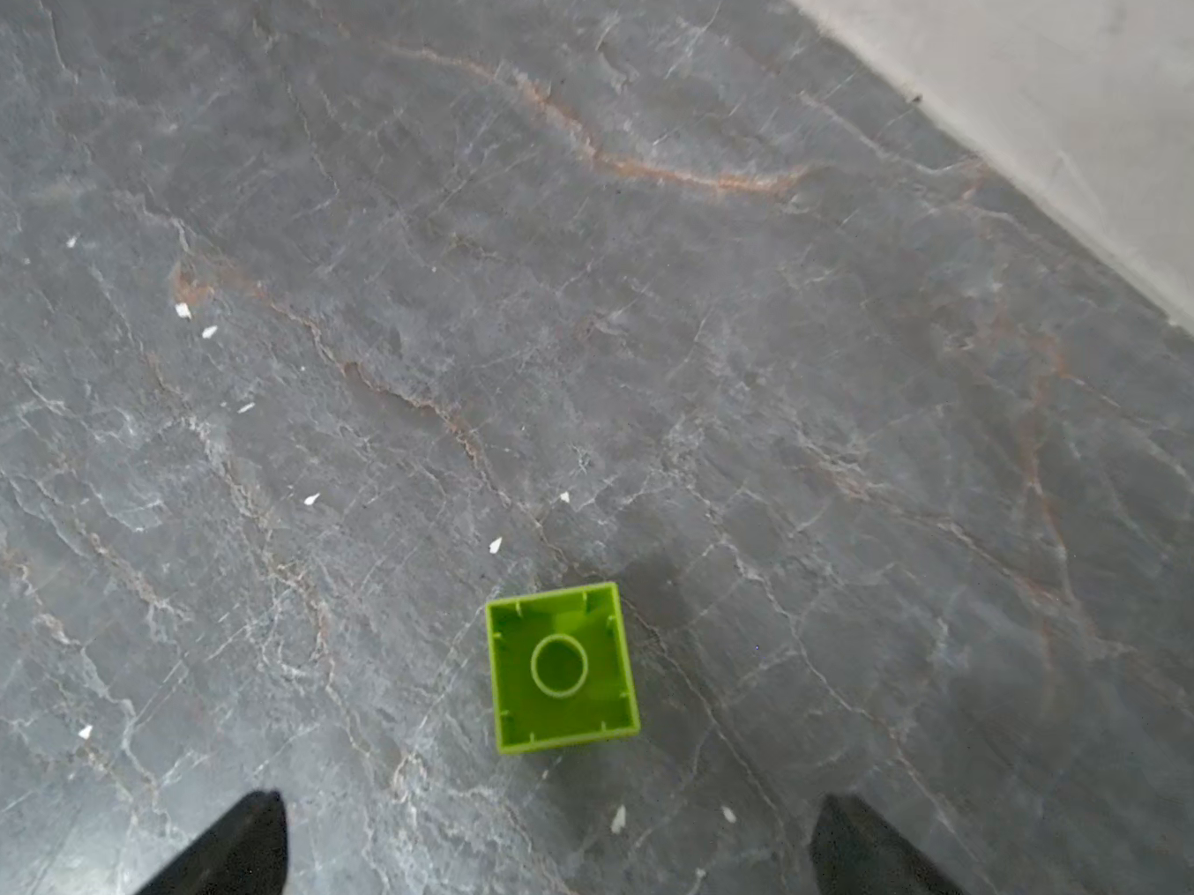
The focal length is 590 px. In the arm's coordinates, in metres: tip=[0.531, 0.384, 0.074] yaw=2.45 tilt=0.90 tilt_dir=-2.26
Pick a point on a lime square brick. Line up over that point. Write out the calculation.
Lime square brick: at (561, 665)
Going straight down, the gripper lands at: (565, 806)
Offset right in the picture: about -0.002 m
Offset up in the picture: about 0.029 m
Picture right, in the arm's axes = (cos(yaw), sin(yaw)) = (cos(2.45), sin(2.45)) = (-0.770, 0.638)
Picture up, in the arm's axes = (-sin(yaw), cos(yaw)) = (-0.638, -0.770)
Move = offset right * picture right + offset up * picture up = -0.002 * (-0.770, 0.638) + 0.029 * (-0.638, -0.770) = (-0.017, -0.024) m
Goal = tip + move = (0.531, 0.384) + (-0.017, -0.024) = (0.514, 0.360) m
Length of the move = sqrt((-0.017)^2 + (-0.024)^2) = 0.029 m
Lined up before the move (within 0.02 m)? 0.029 >= 0.02, so no
